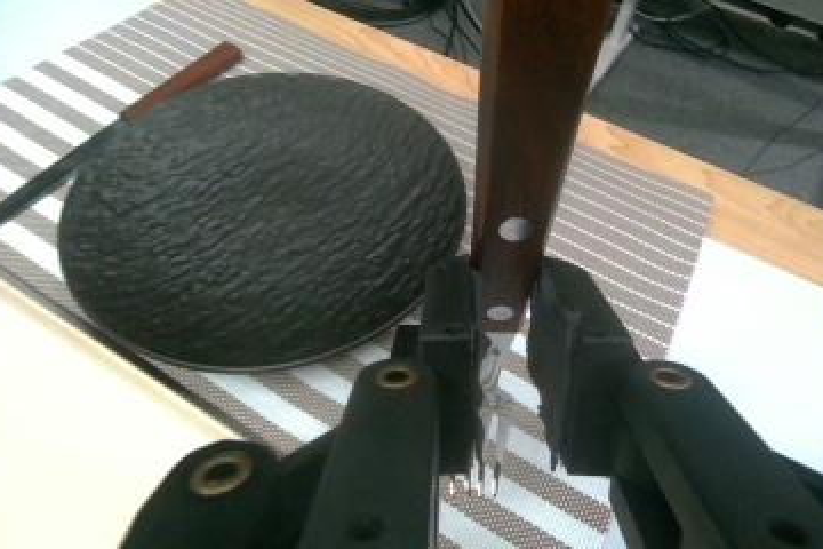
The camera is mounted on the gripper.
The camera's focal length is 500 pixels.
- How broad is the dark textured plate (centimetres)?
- The dark textured plate: about 20.2 centimeters.
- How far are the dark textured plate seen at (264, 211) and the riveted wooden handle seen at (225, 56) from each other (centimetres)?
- About 15.4 centimeters.
